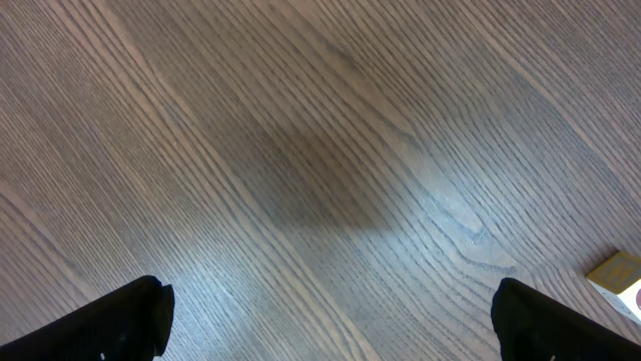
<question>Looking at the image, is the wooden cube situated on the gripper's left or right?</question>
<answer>right</answer>
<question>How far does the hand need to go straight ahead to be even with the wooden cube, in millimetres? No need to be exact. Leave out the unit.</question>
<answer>90</answer>
